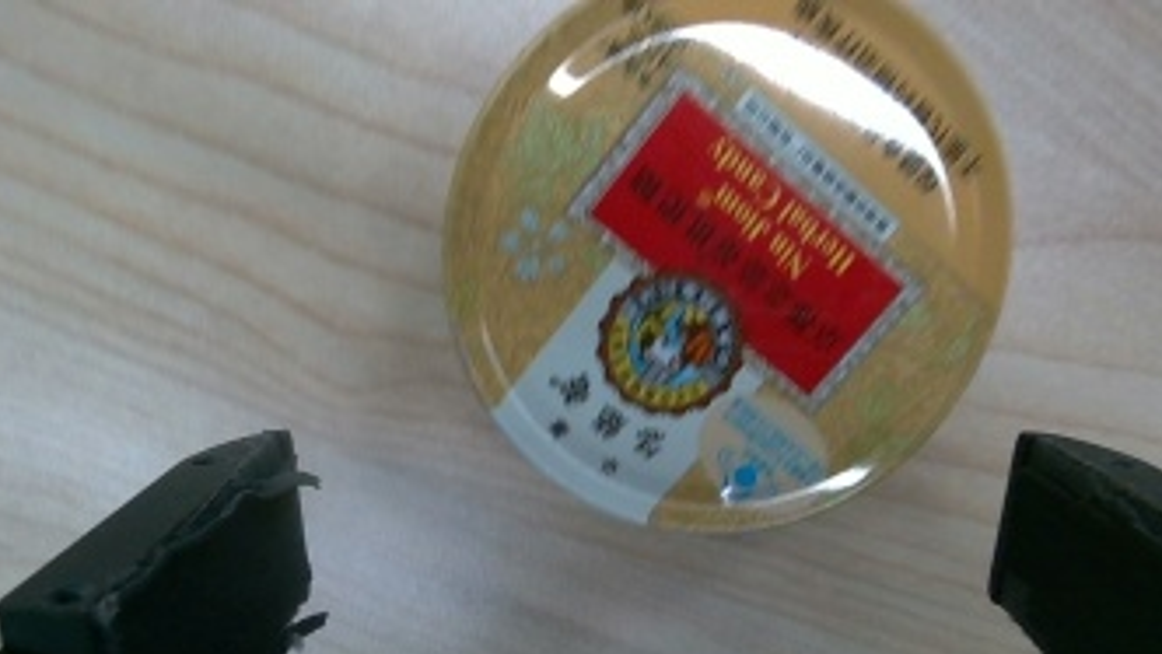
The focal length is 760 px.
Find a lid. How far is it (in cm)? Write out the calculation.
Position in the image: (729, 236)
Edges: (449, 265), (1006, 265)
Size in the image = 1006 - 449 = 557 px
Physical size: about 6.8 cm
Depth = focal length * physical size / size in the image = 760 * 6.8 / 557 = 9.3 cm
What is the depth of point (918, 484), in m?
0.13
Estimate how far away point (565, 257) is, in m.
0.09
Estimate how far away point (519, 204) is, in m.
0.09
